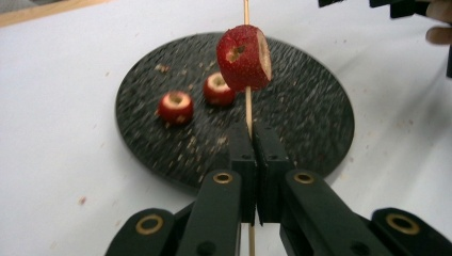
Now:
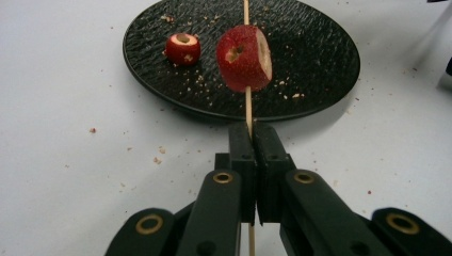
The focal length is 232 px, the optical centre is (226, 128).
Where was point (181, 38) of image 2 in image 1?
[174, 98]
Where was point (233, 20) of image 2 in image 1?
hidden
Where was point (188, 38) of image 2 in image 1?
[181, 98]
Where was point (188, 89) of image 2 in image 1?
[179, 157]
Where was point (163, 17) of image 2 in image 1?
[158, 67]
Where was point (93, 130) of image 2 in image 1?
[83, 199]
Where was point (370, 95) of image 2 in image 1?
[364, 154]
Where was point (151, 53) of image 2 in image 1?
[144, 112]
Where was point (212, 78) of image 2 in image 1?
[205, 140]
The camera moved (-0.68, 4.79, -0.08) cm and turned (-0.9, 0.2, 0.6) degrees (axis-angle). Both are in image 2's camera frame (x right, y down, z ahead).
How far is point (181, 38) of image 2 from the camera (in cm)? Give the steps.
In image 1: (174, 98)
Lens distortion: small
With the camera's turn undone = (174, 98) rotated by (0.9, -0.2, -0.6) degrees = (173, 95)
Disparity in y = 95 - 38 = 57 px
Pixels from centre = 95 - 128 = -33 px
Depth = (focal length * move down - pixels from centre * move ahead) / disparity = (232 * 4.79 - (-33) * (-0.08)) / 57 = (1111.28 - 2.64) / 57 = 1108.64 / 57 = 19.4 cm
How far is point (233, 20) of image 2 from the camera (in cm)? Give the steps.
In image 1: hidden, so can't triangulate
Depth ~ 25.4 cm
